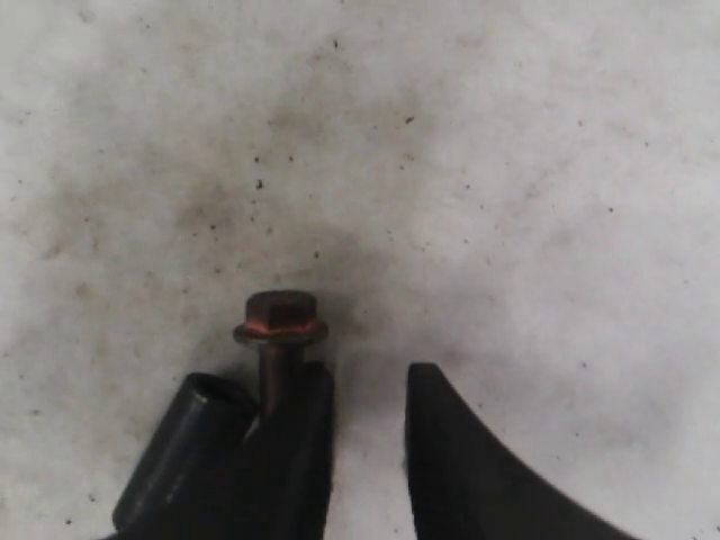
Question: What distance is the point at (x=460, y=183) from the camera at? [cm] Just the number.
Answer: 13.3

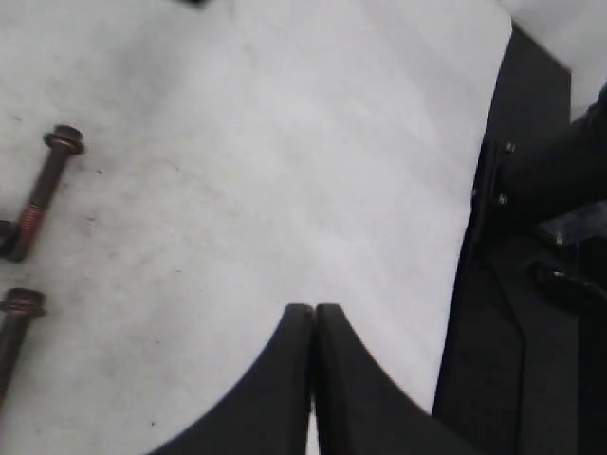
Question: What distance is the point at (x=172, y=274) from the camera at? [cm] Just the number.
Answer: 27.8

